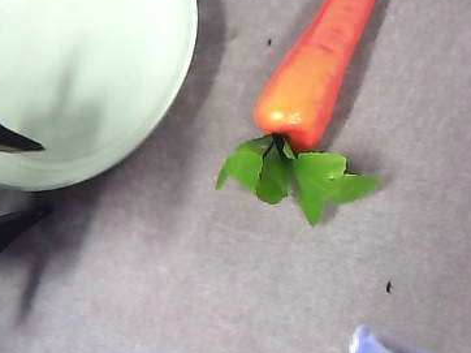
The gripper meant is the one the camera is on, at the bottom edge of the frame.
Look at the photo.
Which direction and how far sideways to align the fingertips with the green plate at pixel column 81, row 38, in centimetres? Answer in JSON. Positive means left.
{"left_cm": 5.2}
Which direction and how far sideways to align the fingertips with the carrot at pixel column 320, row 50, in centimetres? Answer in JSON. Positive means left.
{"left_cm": -9.0}
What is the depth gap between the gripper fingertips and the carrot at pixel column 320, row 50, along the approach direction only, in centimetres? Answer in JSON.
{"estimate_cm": 21.9}
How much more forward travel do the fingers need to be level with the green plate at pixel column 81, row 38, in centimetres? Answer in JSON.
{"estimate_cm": 32.2}
